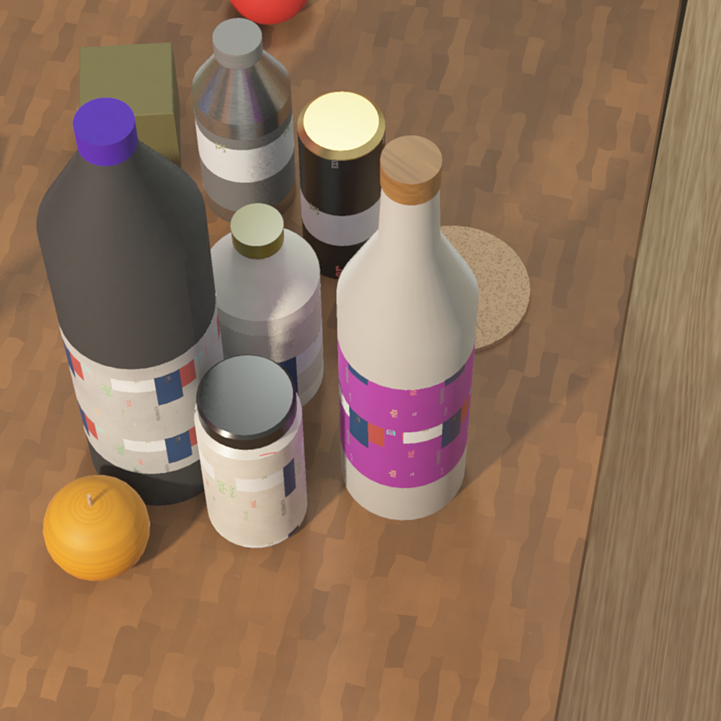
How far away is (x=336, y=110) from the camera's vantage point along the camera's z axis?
3.883ft

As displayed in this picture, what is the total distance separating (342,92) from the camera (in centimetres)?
119.1

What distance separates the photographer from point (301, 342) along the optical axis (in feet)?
3.83

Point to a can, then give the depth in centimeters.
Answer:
[339, 176], 118.2 centimeters

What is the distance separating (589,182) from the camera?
132.2cm

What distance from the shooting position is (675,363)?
2.33 m

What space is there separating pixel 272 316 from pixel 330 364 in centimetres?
12.0

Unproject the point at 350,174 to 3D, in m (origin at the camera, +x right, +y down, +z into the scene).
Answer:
(-0.006, -0.112, 1.182)

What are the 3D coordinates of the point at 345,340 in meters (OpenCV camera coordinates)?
(-0.008, -0.011, 1.054)

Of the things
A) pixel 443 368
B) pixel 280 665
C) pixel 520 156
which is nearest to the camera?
pixel 443 368

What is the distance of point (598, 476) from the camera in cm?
120.2

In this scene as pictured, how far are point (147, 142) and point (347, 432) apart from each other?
0.923 feet

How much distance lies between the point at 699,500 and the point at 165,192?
1350 millimetres

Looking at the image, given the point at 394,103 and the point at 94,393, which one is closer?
the point at 94,393

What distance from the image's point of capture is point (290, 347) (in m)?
1.17

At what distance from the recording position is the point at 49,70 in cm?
137.7

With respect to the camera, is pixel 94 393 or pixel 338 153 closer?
pixel 94 393

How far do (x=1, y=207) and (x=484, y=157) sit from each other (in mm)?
327
